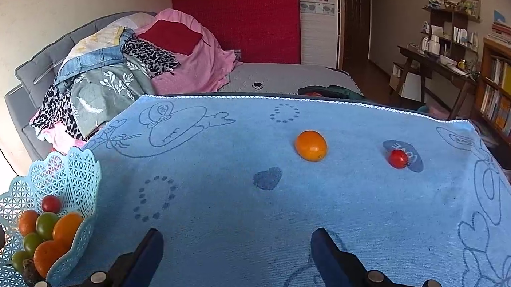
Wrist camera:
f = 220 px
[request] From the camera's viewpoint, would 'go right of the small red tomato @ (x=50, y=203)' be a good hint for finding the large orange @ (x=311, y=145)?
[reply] yes
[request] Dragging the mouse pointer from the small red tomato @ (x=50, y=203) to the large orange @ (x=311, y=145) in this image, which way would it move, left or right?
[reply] right
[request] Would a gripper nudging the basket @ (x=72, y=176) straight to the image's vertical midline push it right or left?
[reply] right
